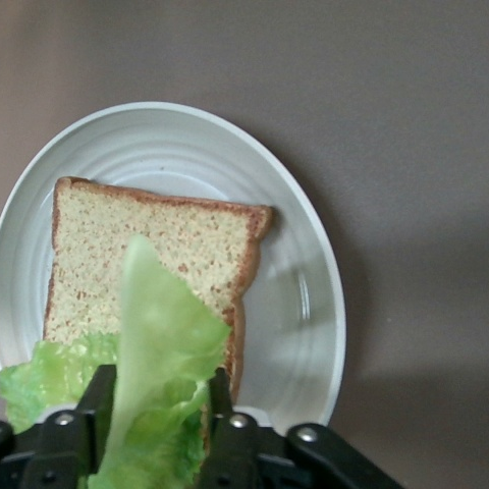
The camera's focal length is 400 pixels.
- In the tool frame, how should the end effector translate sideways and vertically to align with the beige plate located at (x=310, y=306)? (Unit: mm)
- 63 mm right; 33 mm up.
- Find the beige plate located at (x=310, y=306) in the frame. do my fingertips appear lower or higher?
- Lower.
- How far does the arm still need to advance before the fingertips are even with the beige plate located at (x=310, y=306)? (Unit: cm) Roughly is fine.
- 1 cm.
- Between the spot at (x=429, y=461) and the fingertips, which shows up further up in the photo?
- The fingertips.
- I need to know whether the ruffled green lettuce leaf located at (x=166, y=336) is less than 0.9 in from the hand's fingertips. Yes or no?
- No.
